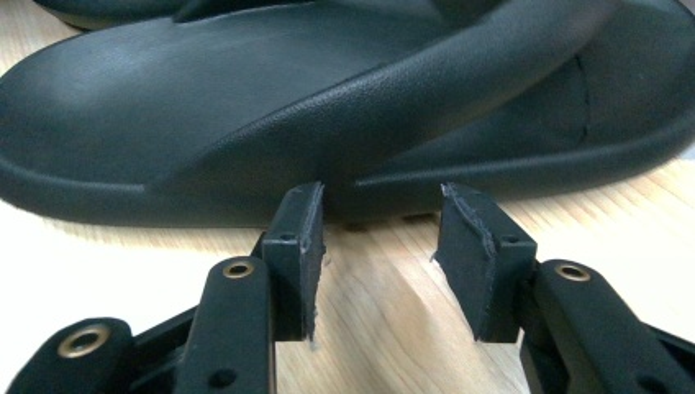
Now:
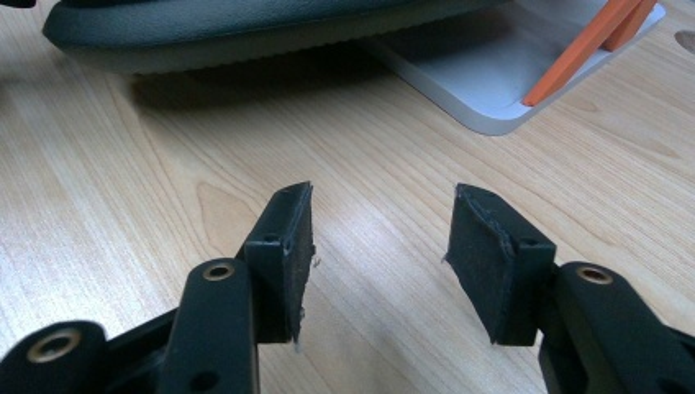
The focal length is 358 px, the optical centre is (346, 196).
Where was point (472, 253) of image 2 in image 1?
on the gripper
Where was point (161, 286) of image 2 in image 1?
hidden
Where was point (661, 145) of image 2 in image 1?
out of view
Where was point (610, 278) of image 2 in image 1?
on the gripper
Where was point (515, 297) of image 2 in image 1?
on the gripper
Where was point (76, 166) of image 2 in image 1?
hidden
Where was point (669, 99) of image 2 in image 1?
out of view
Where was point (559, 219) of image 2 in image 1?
out of view
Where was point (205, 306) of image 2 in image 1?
on the gripper
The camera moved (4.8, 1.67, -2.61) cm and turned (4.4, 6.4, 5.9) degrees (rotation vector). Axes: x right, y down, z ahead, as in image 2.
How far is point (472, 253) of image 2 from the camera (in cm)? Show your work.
Same point in image 1: it moves with the camera, so can't triangulate
Depth ≈ 8.8 cm
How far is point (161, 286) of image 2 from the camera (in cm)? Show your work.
Same point in image 1: hidden, so can't triangulate
Depth ≈ 13.5 cm
